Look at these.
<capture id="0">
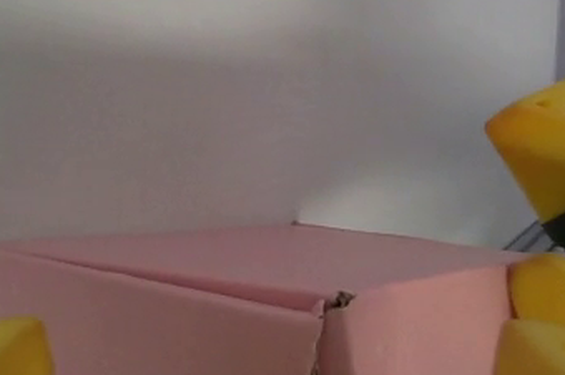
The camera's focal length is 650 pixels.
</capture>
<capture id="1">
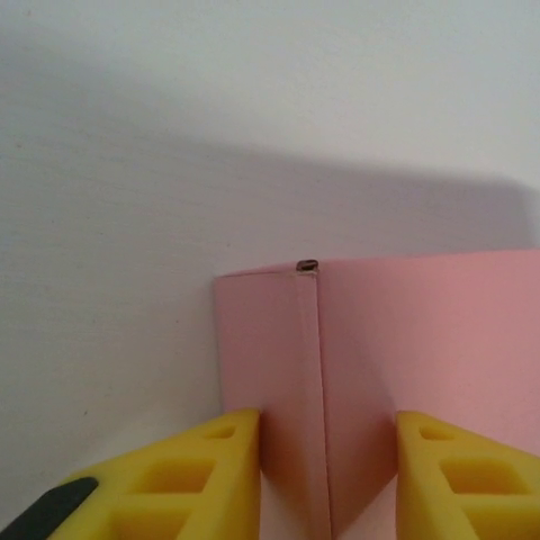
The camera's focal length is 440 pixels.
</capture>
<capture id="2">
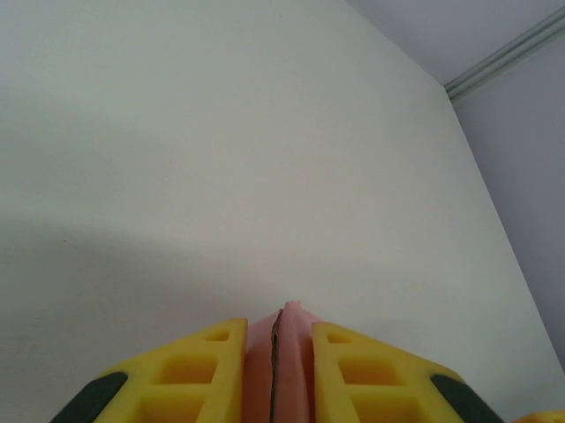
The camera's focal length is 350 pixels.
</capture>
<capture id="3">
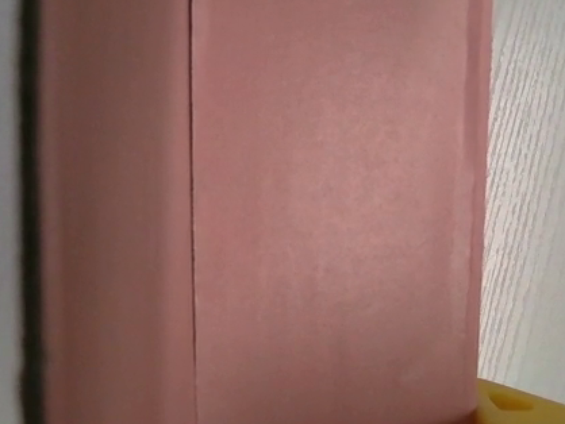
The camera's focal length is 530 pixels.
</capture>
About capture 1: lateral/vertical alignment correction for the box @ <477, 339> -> 35 millimeters to the right and 9 millimeters up
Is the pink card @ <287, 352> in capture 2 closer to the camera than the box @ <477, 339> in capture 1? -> Yes
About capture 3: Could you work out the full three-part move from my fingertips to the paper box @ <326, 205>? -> 3 millimeters to the left, 42 millimeters up and 8 millimeters back
